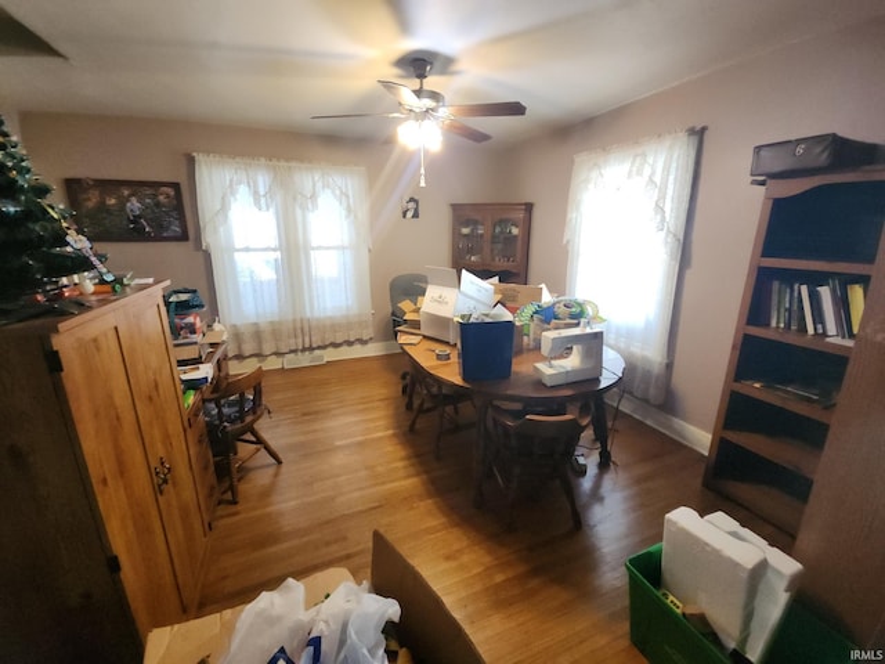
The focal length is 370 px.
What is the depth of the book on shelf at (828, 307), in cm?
170.7
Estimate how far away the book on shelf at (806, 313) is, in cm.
176.6
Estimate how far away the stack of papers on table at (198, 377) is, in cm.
186.9
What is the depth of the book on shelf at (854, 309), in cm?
162.8
